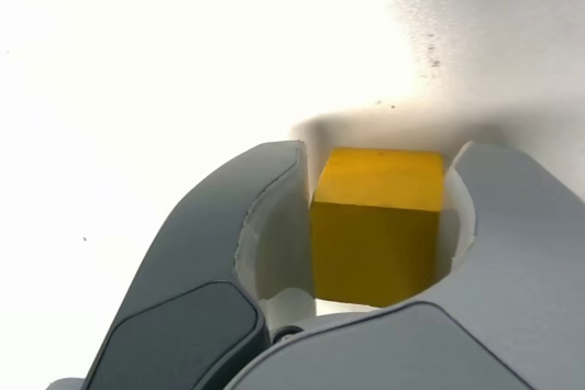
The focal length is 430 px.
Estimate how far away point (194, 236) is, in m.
0.086
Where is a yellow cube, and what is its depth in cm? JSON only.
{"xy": [377, 200], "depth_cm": 12.5}
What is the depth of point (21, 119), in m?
0.191
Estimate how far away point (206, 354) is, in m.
0.065
